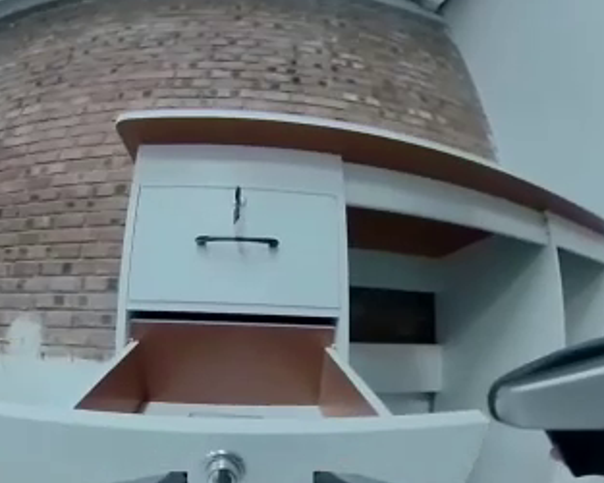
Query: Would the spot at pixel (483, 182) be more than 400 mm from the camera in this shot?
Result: yes
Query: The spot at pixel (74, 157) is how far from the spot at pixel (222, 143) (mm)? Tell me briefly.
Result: The distance is about 923 mm.
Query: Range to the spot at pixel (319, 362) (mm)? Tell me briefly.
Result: Roughly 402 mm.
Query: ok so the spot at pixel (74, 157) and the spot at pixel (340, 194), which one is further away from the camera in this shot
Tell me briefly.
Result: The spot at pixel (74, 157) is the more distant one.
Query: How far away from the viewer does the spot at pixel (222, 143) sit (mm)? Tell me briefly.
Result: Roughly 463 mm from the viewpoint.
